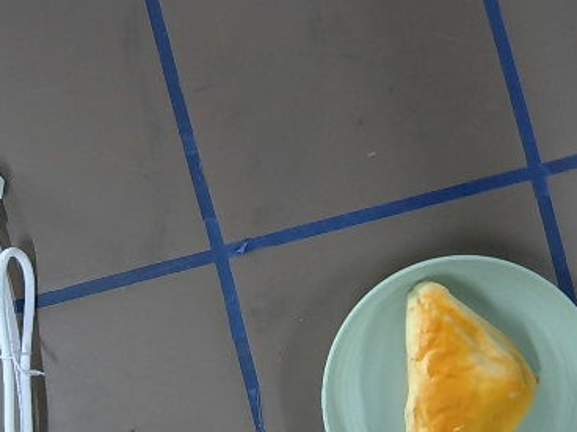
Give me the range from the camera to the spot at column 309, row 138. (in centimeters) 52.6cm, roughly.
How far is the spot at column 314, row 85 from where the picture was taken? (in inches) Approximately 20.7in.
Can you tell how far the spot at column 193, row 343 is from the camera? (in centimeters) Depth: 52.3cm.
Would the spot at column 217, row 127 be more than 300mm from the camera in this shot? Yes
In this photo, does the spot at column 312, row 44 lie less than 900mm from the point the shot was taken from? Yes
